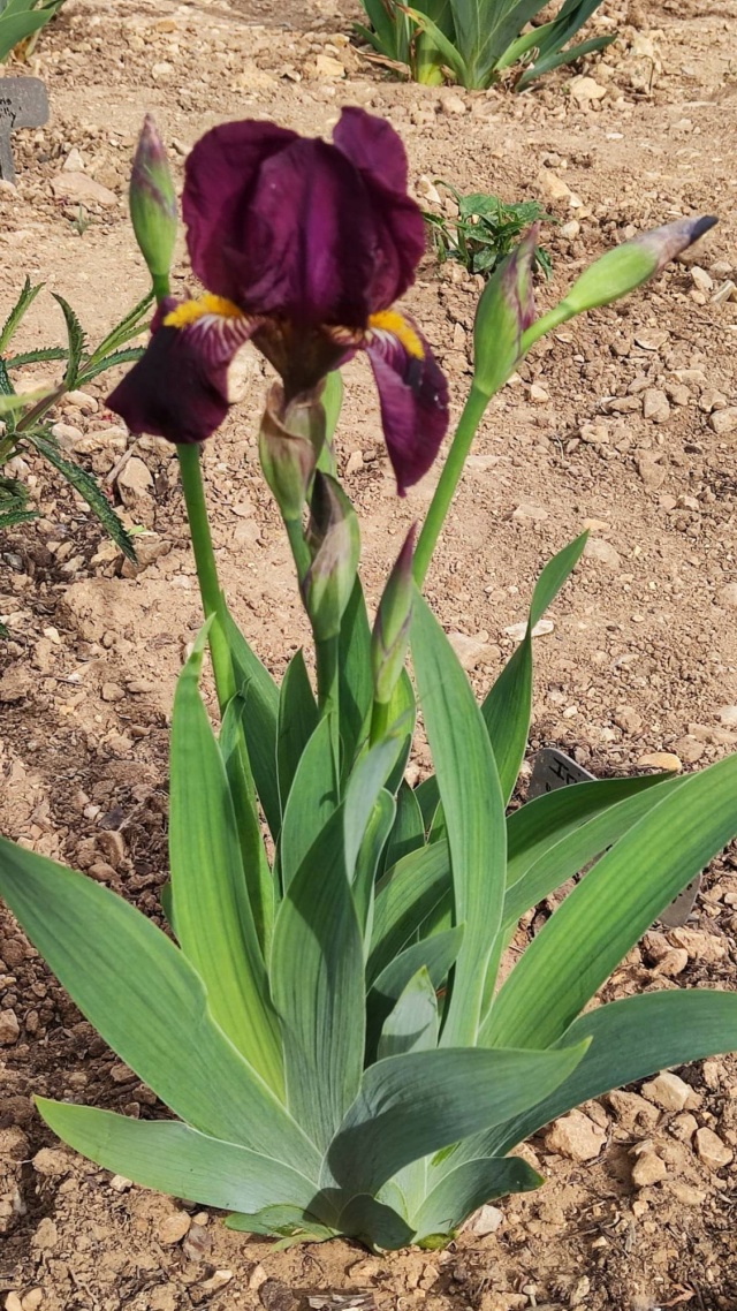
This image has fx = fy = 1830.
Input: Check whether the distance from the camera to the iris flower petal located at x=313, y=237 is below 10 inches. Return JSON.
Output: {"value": false}
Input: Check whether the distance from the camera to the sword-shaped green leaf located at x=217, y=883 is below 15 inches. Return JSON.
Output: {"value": false}
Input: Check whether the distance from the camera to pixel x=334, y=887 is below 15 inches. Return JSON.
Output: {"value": false}
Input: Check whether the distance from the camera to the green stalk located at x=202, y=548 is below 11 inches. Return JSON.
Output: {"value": false}
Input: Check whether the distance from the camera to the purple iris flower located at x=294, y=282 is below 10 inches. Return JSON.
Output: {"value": false}
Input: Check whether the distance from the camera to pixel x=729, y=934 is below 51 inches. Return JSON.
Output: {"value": true}
